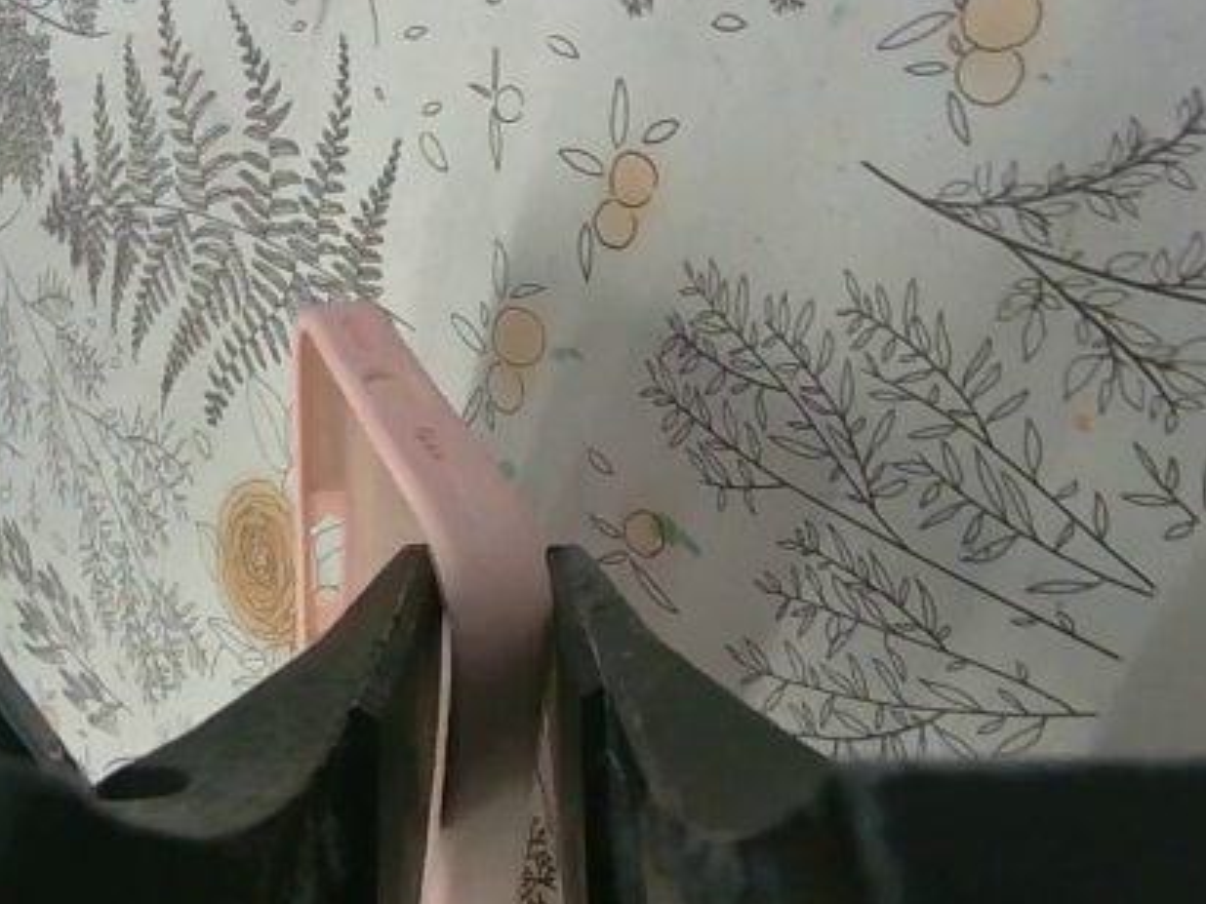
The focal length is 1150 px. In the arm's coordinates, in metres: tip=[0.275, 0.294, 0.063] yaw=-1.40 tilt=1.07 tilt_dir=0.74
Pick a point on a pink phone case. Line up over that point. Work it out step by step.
Pink phone case: pixel (481, 542)
Going straight down, the gripper lands at: (704, 542)
Error right in the picture ≈ 0.012 m, after correcting for the viewing angle (in raw pixels, the point is left of the landing spot)
Error up in the picture ≈ 0.007 m
Picture right, in the arm's axes = (cos(yaw), sin(yaw)) = (cos(-1.40), sin(-1.40)) = (0.170, -0.985)
Picture up, in the arm's axes = (-sin(yaw), cos(yaw)) = (0.985, 0.170)
Move = error right × picture right + error up × picture up = 0.012 × (0.170, -0.985) + 0.007 × (0.985, 0.170) = (0.009, -0.011) m
Goal = tip + move = (0.275, 0.294) + (0.009, -0.011) = (0.284, 0.283) m
Length of the move = √(0.009² + (-0.011)²) = 0.014 m
Lined up to begin with (within 0.02 m)? 0.014 < 0.02, so yes
